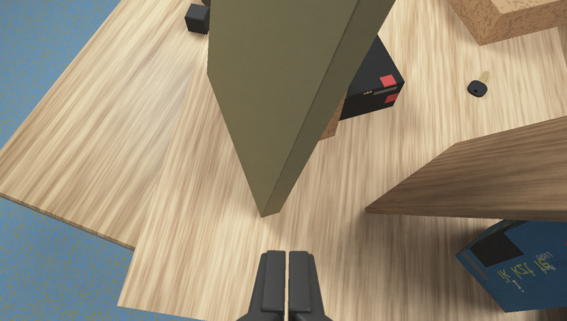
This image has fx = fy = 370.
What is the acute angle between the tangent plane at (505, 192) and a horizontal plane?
68 degrees
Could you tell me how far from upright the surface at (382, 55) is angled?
90 degrees
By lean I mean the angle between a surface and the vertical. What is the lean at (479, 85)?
90 degrees
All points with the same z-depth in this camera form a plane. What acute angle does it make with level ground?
26 degrees
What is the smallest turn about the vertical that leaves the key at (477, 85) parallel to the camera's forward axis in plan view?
36 degrees
